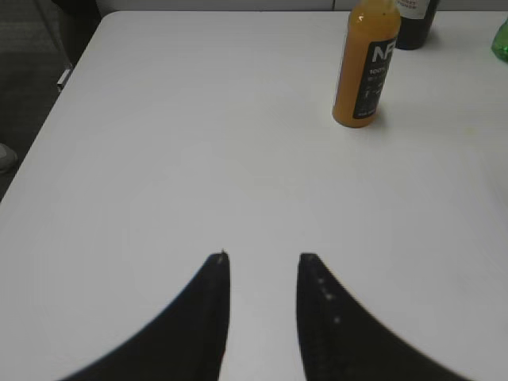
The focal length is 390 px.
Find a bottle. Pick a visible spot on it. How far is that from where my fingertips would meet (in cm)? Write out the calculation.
Where the fingertips would meet: pixel (263, 284), depth ≈ 12.0 cm
Bottle: pixel (375, 19), depth ≈ 33.3 cm
Forward = object depth − fingertip depth = 33.3 − 12.0 = 21.3 cm
Right of the fingertips ≈ 9.9 cm
Down from the fingertips ≈ -16.8 cm
Straight-line distance = √(forward² + right² + down²) = √(21.3² + 9.9² + (-16.8)²) = 28.9 cm
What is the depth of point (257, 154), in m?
0.413
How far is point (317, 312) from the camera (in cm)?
8.9
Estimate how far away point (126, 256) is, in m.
0.342
